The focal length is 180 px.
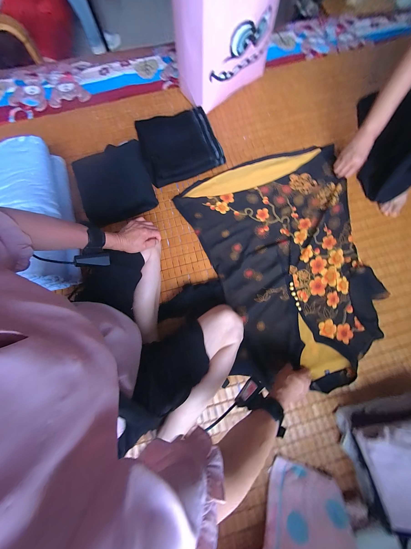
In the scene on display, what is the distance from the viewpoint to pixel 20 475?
12.2 cm

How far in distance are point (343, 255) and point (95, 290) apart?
82.3 centimetres

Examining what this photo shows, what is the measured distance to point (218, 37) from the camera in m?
0.513

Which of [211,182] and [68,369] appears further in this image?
[211,182]

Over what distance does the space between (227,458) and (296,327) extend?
0.394 metres

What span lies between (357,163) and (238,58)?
0.516 meters

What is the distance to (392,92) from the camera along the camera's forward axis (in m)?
0.502

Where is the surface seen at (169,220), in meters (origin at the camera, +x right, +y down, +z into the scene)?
(-0.125, -0.190, 0.631)

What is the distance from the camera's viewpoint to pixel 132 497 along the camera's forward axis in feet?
0.515

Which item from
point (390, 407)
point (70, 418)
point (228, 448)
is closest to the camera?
point (70, 418)

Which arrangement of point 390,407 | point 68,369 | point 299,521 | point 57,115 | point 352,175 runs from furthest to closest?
point 57,115 → point 352,175 → point 390,407 → point 299,521 → point 68,369

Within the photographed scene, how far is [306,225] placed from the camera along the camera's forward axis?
0.615 meters

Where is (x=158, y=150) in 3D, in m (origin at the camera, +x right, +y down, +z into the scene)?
(-0.167, -0.436, 0.633)

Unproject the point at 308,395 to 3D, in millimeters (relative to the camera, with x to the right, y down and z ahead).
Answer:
(297, 349, 517)

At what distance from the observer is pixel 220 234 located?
0.616 m

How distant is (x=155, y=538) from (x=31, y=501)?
0.108 meters

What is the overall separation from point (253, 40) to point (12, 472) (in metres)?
0.991

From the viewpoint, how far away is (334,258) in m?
0.592

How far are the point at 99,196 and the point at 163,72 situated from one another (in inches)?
25.30

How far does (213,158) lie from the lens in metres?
0.624

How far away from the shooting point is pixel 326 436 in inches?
19.45

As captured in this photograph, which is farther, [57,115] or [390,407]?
[57,115]

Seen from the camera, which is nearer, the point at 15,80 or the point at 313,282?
the point at 313,282
